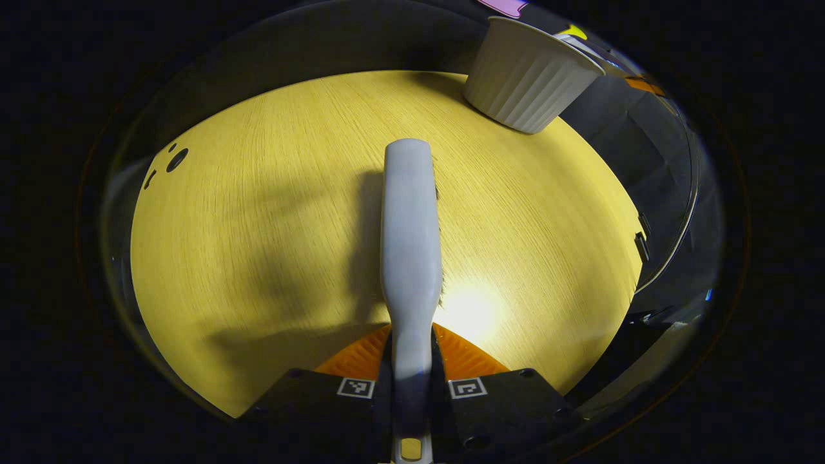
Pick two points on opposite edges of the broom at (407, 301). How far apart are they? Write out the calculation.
Real size ≈ 3.0 cm
Edge pixels: (385, 301), (437, 301)
Apparent size = 437 - 385 = 52 px
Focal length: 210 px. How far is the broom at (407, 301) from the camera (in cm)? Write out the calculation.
Depth = focal length × real size / apparent size = 210 × 3.0 / 52 = 12.1 cm
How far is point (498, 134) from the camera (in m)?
0.275
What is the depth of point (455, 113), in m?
0.273
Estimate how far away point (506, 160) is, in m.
0.251
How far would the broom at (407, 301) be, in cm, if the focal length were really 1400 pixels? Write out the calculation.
Depth = focal length × real size / apparent size = 1400 × 3.0 / 52 = 80.8 cm
